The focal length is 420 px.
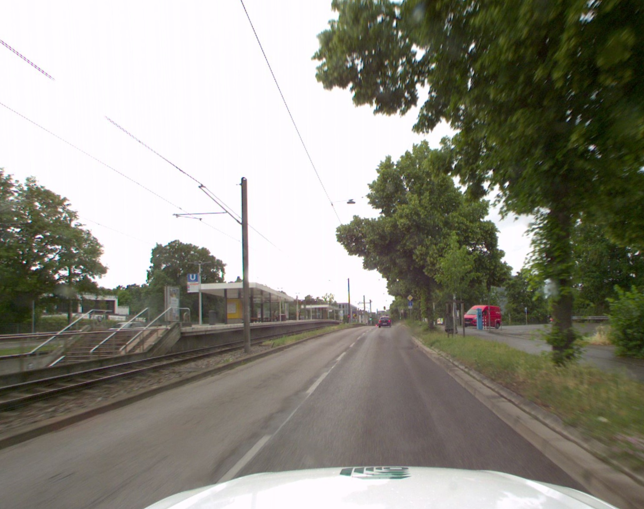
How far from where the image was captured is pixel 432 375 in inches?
394

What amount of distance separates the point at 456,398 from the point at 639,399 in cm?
283

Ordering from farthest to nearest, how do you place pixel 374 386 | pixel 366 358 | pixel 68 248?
pixel 68 248 → pixel 366 358 → pixel 374 386

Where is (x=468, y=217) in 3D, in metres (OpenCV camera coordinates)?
(9.68, -2.38, 27.03)

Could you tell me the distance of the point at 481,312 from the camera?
106 ft

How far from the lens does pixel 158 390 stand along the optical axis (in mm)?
8837

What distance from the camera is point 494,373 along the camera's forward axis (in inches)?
312

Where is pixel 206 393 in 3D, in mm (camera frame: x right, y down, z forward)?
(-2319, 2814, 8565)

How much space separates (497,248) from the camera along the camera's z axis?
88.8ft

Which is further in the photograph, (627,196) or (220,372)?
(220,372)

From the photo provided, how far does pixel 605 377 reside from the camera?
672 cm

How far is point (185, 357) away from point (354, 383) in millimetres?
9800

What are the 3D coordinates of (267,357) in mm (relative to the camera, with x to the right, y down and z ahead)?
(-1987, 3834, 15743)

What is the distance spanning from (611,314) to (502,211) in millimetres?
7082

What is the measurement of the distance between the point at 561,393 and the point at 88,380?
431 inches

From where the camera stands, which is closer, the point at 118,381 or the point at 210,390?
the point at 210,390

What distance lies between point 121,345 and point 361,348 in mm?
10002

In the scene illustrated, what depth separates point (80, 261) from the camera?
134 ft

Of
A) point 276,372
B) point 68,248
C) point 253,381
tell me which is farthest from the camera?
point 68,248

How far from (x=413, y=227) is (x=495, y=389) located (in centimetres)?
1950

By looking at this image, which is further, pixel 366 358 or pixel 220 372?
pixel 366 358

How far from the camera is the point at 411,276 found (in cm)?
2853

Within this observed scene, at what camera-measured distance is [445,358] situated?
478 inches
